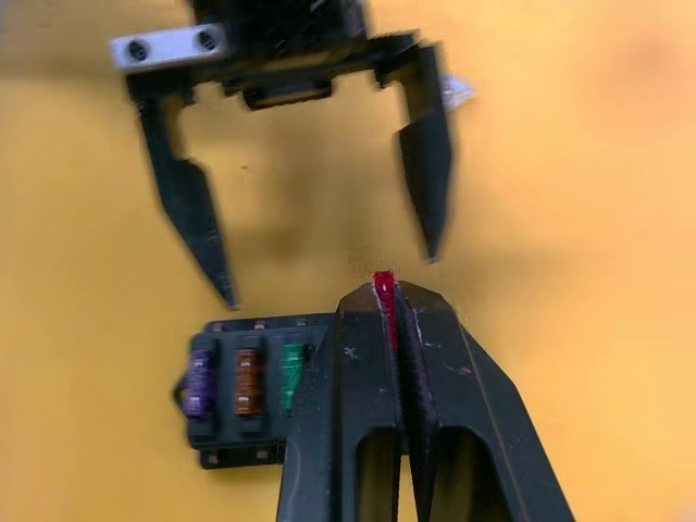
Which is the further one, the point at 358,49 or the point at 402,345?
the point at 358,49

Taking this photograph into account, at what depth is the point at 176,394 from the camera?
0.165 metres

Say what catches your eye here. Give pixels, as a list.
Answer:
- red fuse [382, 290]

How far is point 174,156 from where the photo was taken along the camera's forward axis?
132 millimetres

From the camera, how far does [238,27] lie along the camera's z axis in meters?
0.117

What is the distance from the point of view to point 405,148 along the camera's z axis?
0.158 metres

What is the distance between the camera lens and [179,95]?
0.128m

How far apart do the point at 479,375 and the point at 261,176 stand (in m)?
0.154

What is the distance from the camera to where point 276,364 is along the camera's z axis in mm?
148

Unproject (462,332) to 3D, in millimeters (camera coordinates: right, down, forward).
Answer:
(21, 13, 74)

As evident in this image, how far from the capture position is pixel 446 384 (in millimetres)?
64

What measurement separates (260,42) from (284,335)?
95 millimetres

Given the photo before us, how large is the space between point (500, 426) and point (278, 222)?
0.480 feet

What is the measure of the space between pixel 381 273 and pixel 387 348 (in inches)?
1.56

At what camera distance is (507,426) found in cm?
6.1

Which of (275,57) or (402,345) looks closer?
(402,345)

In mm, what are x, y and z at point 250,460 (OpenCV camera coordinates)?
(-33, 71, 149)

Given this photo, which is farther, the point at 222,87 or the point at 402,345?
the point at 222,87
